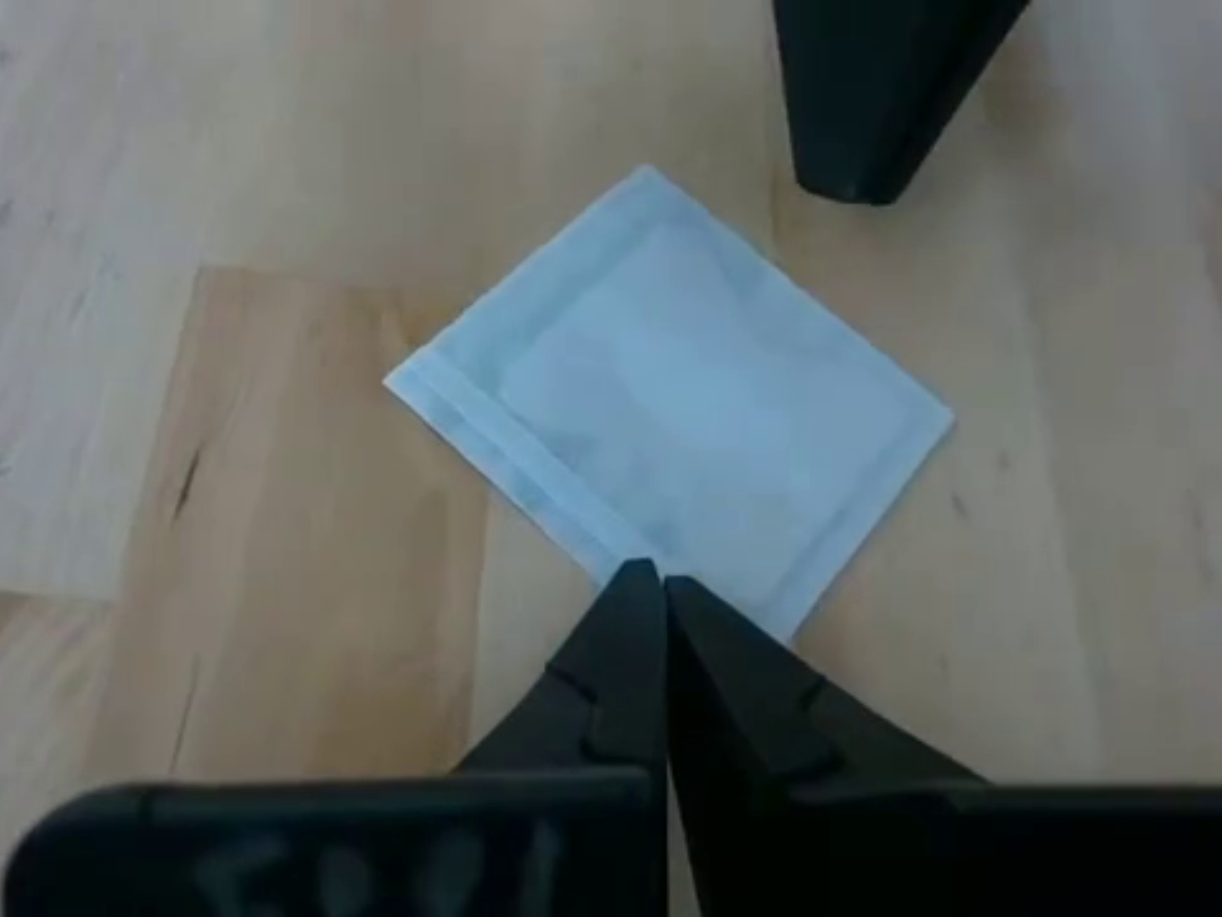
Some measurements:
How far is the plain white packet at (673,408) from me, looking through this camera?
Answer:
Close to 4.2 inches.
